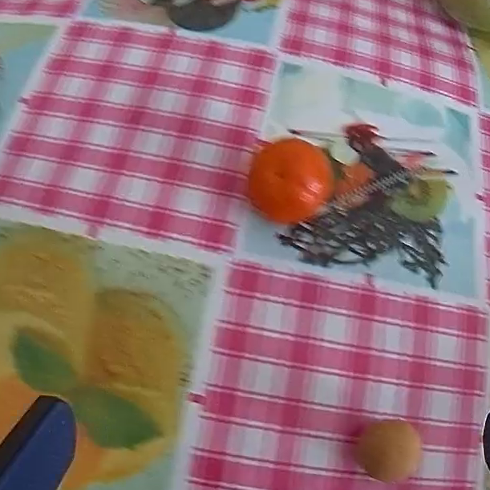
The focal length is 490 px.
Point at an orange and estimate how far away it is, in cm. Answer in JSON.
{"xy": [291, 178], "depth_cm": 20.0}
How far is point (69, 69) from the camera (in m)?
0.24
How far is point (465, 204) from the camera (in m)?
0.24
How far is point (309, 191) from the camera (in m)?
0.20
